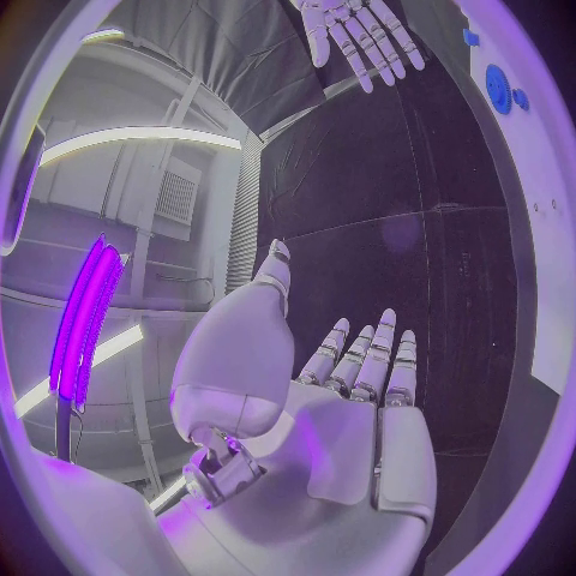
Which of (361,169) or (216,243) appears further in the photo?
(216,243)

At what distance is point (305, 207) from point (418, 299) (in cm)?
69.9

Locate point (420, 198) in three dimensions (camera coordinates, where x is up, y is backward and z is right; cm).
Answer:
(29.1, -48.3, 51.7)

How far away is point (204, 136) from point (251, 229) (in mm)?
988

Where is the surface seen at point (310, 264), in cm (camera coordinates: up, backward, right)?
(10.7, -84.6, 10.4)

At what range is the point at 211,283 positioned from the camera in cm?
184.2

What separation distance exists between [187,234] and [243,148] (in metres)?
1.179

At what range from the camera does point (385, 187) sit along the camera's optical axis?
586mm

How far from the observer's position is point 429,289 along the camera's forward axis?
1.485 feet

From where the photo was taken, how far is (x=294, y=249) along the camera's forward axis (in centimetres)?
92.6

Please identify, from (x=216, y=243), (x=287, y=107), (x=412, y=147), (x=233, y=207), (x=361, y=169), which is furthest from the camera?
(x=216, y=243)

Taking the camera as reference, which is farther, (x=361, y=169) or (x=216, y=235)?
(x=216, y=235)

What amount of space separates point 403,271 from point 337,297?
0.300 m

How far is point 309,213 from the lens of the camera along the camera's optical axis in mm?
878

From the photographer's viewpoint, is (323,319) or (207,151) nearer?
(323,319)

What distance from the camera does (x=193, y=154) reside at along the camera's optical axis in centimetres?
183.1

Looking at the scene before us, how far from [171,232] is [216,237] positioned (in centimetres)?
68.4

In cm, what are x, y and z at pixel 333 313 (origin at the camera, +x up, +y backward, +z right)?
(-8.8, -72.9, 19.6)

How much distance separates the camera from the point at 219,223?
1.818 m

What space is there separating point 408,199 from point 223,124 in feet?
9.068

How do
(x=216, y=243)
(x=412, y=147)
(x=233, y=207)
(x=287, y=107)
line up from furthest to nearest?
1. (x=216, y=243)
2. (x=233, y=207)
3. (x=287, y=107)
4. (x=412, y=147)

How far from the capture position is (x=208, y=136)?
4.070 ft

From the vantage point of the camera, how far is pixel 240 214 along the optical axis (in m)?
1.448
